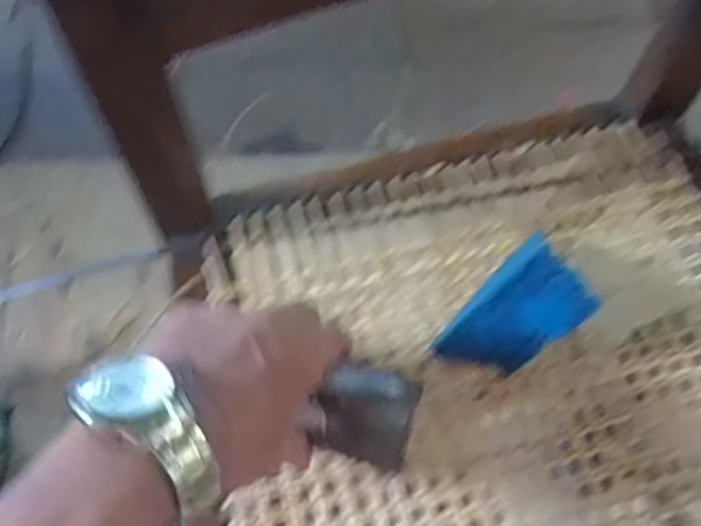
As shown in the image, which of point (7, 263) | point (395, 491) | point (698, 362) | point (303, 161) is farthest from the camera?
point (303, 161)

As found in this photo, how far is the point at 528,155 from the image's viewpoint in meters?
0.56

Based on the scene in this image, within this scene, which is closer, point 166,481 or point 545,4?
point 166,481

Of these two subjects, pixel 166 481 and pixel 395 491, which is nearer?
pixel 166 481

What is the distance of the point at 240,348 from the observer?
31.1 cm

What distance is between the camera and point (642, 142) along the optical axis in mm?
556

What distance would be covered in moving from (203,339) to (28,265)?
75.7 centimetres

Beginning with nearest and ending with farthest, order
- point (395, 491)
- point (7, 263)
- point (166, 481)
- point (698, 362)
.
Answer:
point (166, 481) < point (395, 491) < point (698, 362) < point (7, 263)

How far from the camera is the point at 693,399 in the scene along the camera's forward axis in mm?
462

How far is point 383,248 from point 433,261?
0.04 meters

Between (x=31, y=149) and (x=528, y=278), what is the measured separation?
81.7 cm

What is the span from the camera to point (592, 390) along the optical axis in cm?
46.3

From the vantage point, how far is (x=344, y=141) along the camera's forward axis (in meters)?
1.09

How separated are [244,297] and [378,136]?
2.173 feet

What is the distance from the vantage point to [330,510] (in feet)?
1.37

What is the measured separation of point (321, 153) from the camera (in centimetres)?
109.6

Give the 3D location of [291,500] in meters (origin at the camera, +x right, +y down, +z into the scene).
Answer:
(-0.036, 0.147, 0.418)

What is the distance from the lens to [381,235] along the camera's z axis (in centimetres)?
51.0

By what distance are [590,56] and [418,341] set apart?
2.266ft

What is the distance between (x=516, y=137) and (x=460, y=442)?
0.25m

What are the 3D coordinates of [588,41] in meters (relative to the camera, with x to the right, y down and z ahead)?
(0.337, -0.314, 0.986)

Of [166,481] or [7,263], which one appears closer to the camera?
[166,481]

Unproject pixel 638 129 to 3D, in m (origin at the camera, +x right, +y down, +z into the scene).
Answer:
(0.230, -0.107, 0.560)
